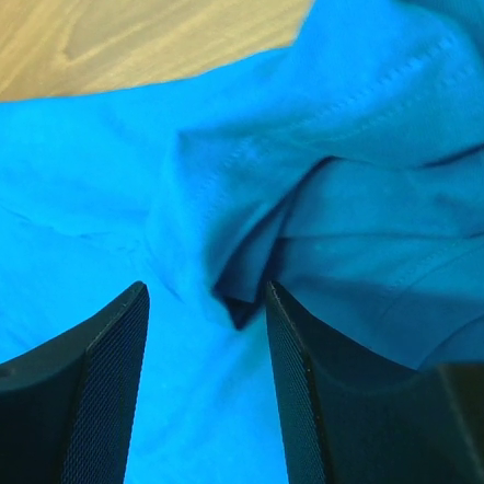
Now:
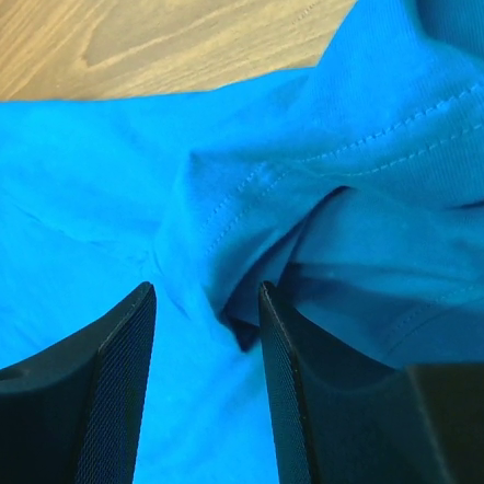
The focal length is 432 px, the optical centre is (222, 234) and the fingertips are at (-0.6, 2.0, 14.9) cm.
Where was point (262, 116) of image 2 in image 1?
[246, 92]
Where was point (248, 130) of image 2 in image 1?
[233, 107]
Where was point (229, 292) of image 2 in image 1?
[220, 269]
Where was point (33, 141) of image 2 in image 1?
[18, 141]
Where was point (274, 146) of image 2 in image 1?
[258, 118]
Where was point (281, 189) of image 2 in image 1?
[268, 164]
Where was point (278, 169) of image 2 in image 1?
[264, 143]
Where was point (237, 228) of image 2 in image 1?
[226, 202]
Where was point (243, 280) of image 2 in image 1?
[234, 256]
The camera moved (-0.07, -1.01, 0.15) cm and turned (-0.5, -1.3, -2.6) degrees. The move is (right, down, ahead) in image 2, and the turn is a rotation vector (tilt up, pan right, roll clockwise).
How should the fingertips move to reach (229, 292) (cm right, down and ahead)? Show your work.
In image 1: (220, 269)
Lens distortion: small
With the camera's turn undone = (220, 269) rotated by (0.5, 1.3, 2.6) degrees = (228, 265)
Shift in y = 265 - 292 = -27 px
Pixels from centre = 265 - 234 = 31 px
Depth = (focal length * move down - pixels from centre * move ahead) / shift = (432 * (-1.01) - 31 * 0.15) / (-27) = (-436.32 - 4.65) / (-27) = -440.97 / (-27) = 16.3 cm
Right of the camera = (x - centre x) * depth / focal length = (229 - 222) * 16.3 / 432 = 0.3 cm
Down from the camera = (y - centre y) * depth / focal length = (292 - 234) * 16.3 / 432 = 2.2 cm
Offset = (right, down, depth) - fingertips = (0.3, 2.2, 16.3) - (-0.6, 2.0, 14.9) = (0.9, 0.2, 1.4) cm
Between the fingers? maybe
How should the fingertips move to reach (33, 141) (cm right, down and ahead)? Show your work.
In image 1: (18, 141)
Lens distortion: small
With the camera's turn undone = (18, 141) rotated by (0.5, 1.3, 2.6) degrees = (34, 129)
Shift in y = 129 - 141 = -12 px
Pixels from centre = 129 - 234 = -105 px
Depth = (focal length * move down - pixels from centre * move ahead) / shift = (432 * (-1.01) - (-105) * 0.15) / (-12) = (-436.32 - (-15.75)) / (-12) = -420.57 / (-12) = 35.0 cm
Right of the camera = (x - centre x) * depth / focal length = (33 - 222) * 35.0 / 432 = -15.3 cm
Down from the camera = (y - centre y) * depth / focal length = (141 - 234) * 35.0 / 432 = -7.5 cm
Offset = (right, down, depth) - fingertips = (-15.3, -7.5, 35.0) - (-0.6, 2.0, 14.9) = (-14.7, -9.5, 20.1) cm
Between the fingers? no
